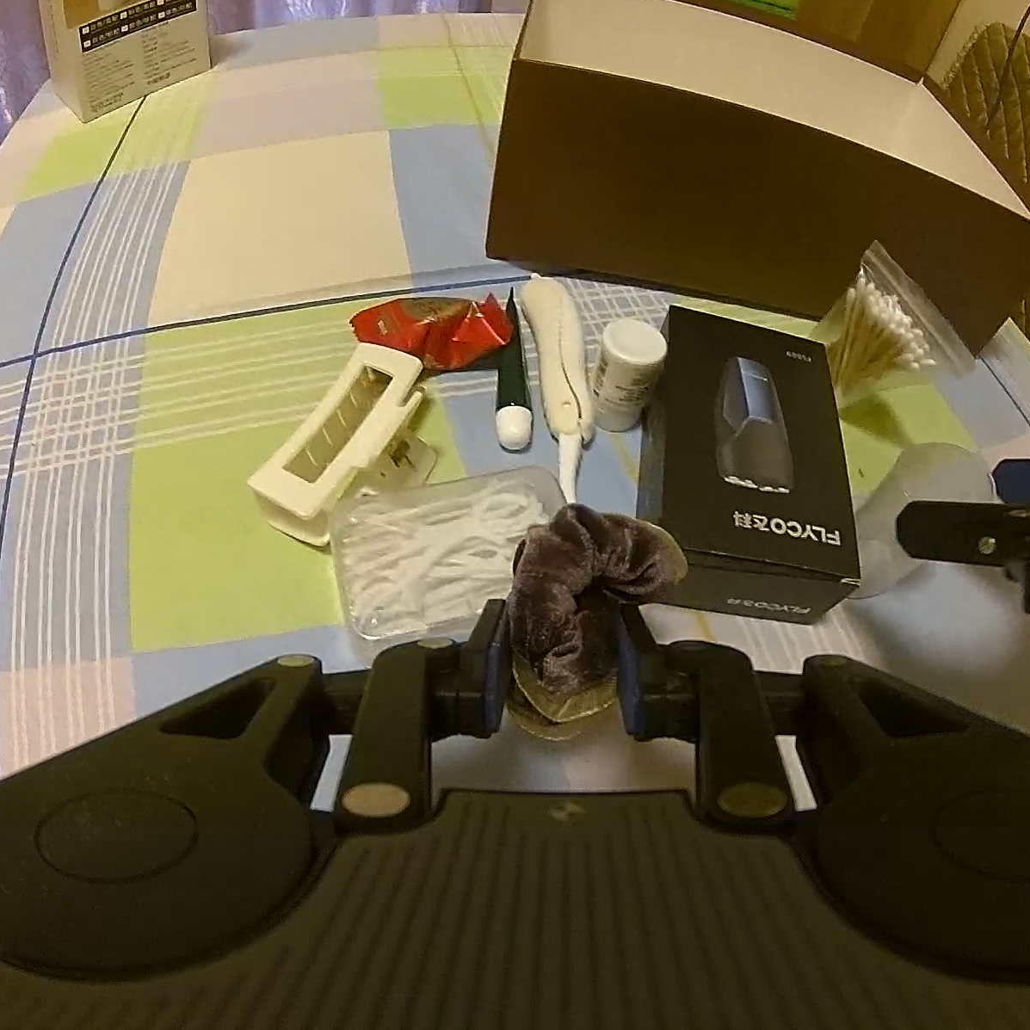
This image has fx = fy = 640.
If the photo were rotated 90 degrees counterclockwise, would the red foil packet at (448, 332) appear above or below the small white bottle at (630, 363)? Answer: below
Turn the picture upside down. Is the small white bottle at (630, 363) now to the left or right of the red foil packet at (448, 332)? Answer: left
